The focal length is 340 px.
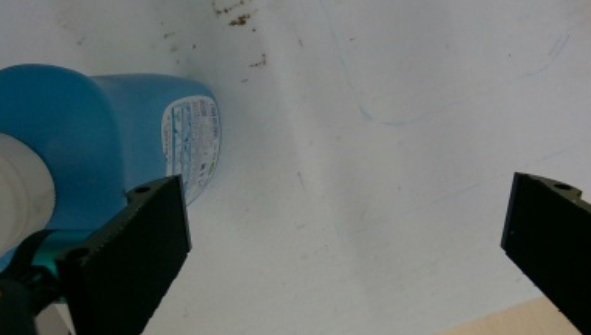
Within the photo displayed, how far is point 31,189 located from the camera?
88 mm

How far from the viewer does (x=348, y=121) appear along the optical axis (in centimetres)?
26.8

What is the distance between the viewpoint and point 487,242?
28.7 cm

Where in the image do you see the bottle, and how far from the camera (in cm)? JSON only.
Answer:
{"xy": [96, 135], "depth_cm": 10.7}

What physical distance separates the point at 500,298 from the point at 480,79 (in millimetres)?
196

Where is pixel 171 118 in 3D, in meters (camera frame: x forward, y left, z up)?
(0.166, 0.060, 0.024)

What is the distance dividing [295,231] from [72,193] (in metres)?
0.201

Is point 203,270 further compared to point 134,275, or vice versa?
point 203,270

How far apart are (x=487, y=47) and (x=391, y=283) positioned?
0.691 feet

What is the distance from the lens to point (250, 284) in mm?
297

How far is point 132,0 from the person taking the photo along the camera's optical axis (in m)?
0.251

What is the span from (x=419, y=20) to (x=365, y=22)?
4.2 cm

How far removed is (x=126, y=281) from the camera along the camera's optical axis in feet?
0.234

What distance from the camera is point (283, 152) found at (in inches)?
10.77

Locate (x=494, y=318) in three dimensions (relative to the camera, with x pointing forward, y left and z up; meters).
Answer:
(0.302, -0.183, -0.139)

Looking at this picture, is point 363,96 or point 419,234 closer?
point 363,96

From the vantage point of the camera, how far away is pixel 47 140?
101mm
